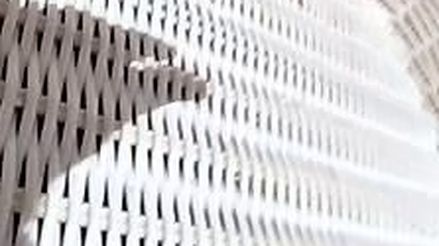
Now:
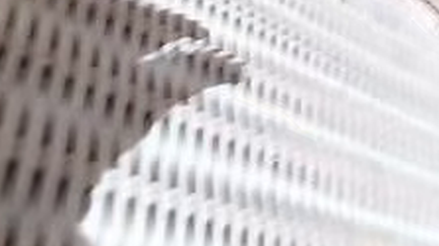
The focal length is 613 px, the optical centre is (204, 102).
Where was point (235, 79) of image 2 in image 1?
[198, 97]
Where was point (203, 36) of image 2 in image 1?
[166, 55]
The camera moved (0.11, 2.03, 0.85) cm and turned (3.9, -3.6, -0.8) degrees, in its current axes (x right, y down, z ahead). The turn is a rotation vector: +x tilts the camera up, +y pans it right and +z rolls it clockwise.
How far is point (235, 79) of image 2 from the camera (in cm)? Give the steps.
In image 1: (198, 97)
Lens distortion: small
With the camera's turn undone = (198, 97) rotated by (-3.9, 3.6, 0.8) degrees = (236, 139)
Parallax in y = 139 - 79 = 60 px
Pixels from centre = 139 - 102 = 37 px
Depth = (focal length * move down - pixels from centre * move ahead) / parallax = (613 * 2.03 - 37 * 0.85) / 60 = (1244.39 - 31.45) / 60 = 1212.94 / 60 = 20.2 cm
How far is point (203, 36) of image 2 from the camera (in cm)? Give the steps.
In image 1: (166, 55)
Lens distortion: small
With the camera's turn undone = (166, 55) rotated by (-3.9, 3.6, 0.8) degrees = (205, 97)
Parallax in y = 97 - 36 = 61 px
Pixels from centre = 97 - 102 = -5 px
Depth = (focal length * move down - pixels from centre * move ahead) / parallax = (613 * 2.03 - (-5) * 0.85) / 61 = (1244.39 - (-4.25)) / 61 = 1248.64 / 61 = 20.5 cm
